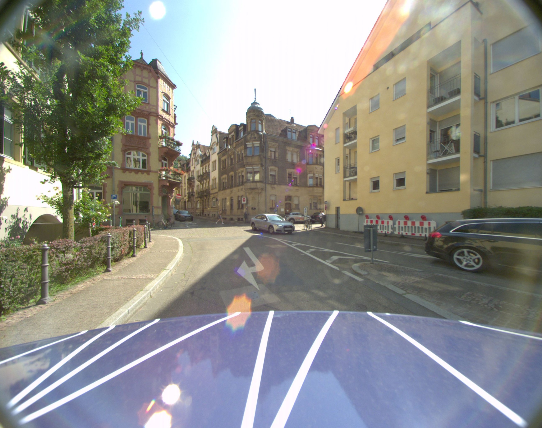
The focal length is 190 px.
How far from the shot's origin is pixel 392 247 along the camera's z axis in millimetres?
9531

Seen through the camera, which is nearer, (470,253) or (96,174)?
(470,253)

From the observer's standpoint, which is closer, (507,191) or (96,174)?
(96,174)

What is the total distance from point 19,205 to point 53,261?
5621 millimetres

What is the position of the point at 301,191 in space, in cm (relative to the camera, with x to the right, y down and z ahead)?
(443, -367, 2886)

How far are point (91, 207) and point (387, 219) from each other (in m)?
15.2

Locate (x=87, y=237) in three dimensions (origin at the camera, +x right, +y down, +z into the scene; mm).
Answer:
(-7467, 879, 7704)

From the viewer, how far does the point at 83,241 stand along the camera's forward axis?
25.3 ft

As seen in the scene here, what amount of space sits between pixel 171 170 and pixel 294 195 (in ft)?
53.4

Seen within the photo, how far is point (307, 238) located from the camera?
12.4 metres

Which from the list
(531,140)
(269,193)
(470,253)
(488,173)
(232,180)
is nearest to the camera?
(470,253)

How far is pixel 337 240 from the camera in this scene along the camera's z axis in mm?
11660

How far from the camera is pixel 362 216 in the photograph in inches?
544

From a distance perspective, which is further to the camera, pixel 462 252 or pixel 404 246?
pixel 404 246

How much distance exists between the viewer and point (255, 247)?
924 centimetres

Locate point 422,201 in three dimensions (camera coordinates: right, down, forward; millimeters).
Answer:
(8232, -805, 10417)

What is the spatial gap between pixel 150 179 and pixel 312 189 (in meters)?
21.1

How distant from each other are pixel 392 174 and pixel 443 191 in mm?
2714

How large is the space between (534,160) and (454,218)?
3.47 m

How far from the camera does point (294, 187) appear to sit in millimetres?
28237

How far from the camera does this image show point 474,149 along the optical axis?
927cm

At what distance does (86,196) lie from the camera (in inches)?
281

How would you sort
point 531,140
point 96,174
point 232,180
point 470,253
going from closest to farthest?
point 470,253 < point 96,174 < point 531,140 < point 232,180
